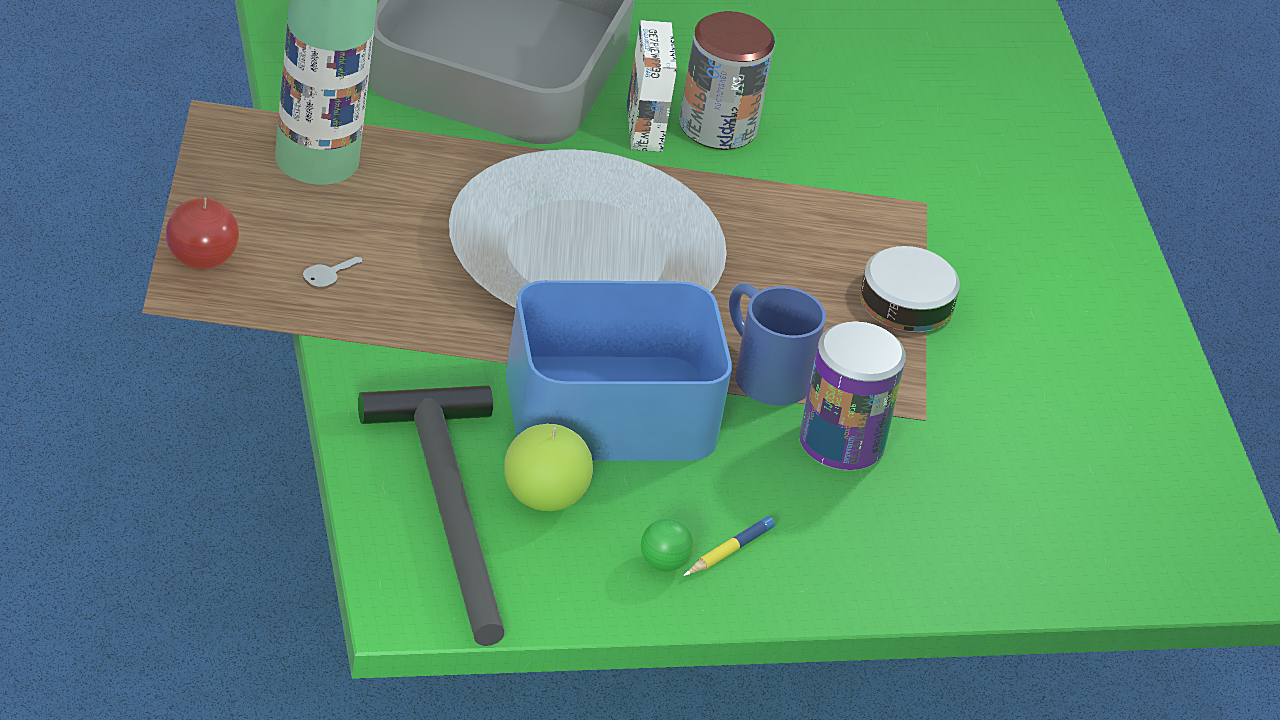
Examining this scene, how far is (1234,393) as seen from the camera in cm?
453.3

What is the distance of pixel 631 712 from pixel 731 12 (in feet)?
2.434

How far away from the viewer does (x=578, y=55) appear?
382.7 cm

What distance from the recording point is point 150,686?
397.7 centimetres

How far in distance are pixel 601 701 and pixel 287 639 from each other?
319 millimetres

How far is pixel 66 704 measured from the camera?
155.29 inches

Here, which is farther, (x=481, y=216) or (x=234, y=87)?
(x=234, y=87)

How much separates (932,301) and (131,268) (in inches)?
46.98

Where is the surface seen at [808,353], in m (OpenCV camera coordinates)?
(0.143, -0.006, 3.463)

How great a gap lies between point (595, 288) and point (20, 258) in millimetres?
1170

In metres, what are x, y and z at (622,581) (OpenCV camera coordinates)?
(-0.014, 0.180, 3.304)

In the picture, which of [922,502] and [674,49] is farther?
[674,49]

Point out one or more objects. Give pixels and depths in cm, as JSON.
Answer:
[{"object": "hammer", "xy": [447, 484], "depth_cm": 332.7}, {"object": "can", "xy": [852, 396], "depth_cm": 338.1}]

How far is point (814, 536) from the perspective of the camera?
11.073ft

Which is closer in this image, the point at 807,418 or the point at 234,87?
the point at 807,418

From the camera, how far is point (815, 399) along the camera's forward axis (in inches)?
134.25

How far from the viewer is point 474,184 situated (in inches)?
143.06

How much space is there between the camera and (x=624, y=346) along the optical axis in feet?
11.485
